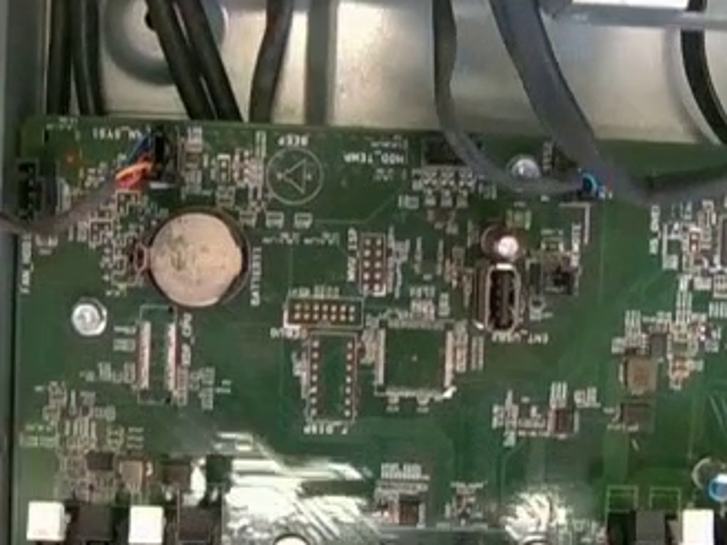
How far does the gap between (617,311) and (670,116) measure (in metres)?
0.05

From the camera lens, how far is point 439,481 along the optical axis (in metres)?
0.20

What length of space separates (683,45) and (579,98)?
26 millimetres

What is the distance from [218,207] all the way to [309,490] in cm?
6.7

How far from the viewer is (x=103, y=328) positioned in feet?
0.64

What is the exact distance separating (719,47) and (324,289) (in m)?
0.11

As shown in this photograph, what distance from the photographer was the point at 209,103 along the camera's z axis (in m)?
0.21

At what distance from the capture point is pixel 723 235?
7.78 inches

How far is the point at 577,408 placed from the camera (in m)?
0.20

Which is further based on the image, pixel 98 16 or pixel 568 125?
pixel 98 16

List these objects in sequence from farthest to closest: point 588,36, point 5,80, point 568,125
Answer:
1. point 588,36
2. point 5,80
3. point 568,125

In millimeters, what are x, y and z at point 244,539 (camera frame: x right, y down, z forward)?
(-27, 60, 200)

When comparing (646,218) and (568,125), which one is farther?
(646,218)

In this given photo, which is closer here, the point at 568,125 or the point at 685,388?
the point at 568,125

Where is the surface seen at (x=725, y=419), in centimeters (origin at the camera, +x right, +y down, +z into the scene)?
(8.4, 3.4, 20.1)

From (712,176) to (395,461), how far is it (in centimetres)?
9.4

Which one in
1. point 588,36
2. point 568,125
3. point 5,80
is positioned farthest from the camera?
point 588,36

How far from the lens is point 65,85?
20.5 cm

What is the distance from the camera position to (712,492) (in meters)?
0.19

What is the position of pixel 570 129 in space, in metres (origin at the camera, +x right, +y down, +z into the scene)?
(0.034, -0.024, 0.143)

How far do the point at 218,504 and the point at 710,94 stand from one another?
145 millimetres

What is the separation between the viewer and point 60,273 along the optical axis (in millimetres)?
195

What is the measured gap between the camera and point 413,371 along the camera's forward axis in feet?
0.65
